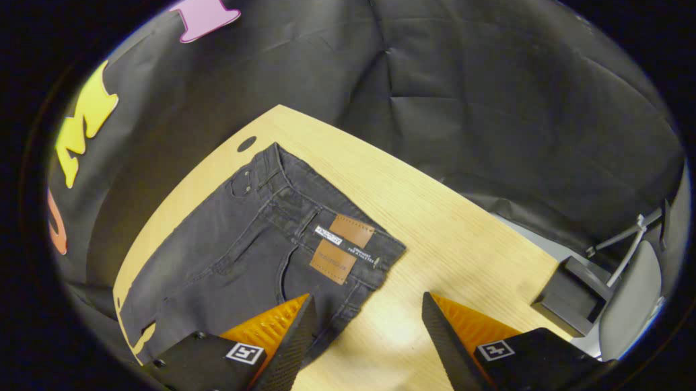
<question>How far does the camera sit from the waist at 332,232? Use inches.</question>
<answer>7.3 in</answer>
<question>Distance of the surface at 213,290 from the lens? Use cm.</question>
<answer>20.2 cm</answer>
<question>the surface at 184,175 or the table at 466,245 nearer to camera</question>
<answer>the table at 466,245</answer>
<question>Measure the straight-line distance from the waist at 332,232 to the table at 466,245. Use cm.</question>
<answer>11.4 cm</answer>
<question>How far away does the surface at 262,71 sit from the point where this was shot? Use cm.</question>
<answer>46.2 cm</answer>
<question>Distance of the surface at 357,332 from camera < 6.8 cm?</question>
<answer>no</answer>
